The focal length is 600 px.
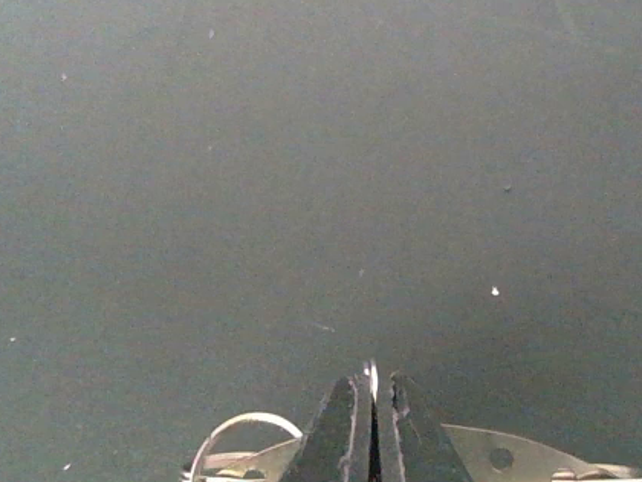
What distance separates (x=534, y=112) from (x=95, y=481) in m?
0.21

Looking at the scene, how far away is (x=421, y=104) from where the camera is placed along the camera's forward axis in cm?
25.4

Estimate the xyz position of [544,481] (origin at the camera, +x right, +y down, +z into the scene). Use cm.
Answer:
(6.5, 6.9, 17.3)

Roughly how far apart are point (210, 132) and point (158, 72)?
5.9cm

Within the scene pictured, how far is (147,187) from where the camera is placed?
271mm

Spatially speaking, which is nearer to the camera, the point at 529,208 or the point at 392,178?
the point at 529,208

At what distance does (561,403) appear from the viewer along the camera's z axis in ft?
0.59

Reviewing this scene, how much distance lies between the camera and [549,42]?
253 mm

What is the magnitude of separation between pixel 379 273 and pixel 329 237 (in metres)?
0.03

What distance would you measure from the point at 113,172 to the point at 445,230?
157 mm

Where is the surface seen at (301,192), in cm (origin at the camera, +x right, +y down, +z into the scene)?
(-0.8, -2.0, 24.7)

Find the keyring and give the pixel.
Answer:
(196,478)

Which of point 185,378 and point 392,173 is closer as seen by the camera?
point 185,378

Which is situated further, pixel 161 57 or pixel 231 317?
pixel 161 57

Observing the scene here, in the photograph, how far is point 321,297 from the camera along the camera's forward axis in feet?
0.72

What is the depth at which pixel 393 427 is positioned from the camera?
0.08m

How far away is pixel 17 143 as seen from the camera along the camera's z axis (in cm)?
31.0

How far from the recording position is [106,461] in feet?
0.69
